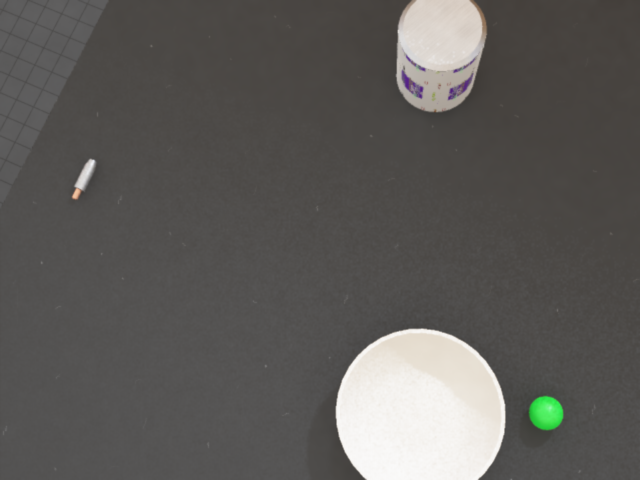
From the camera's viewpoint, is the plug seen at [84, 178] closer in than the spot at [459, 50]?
no
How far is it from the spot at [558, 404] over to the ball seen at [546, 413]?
approximately 1.5cm
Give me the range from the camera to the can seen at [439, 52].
approximately 69.3cm
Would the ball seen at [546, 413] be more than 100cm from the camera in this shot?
no
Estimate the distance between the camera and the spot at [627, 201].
approximately 76.7cm
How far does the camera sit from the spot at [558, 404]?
approximately 71.8cm
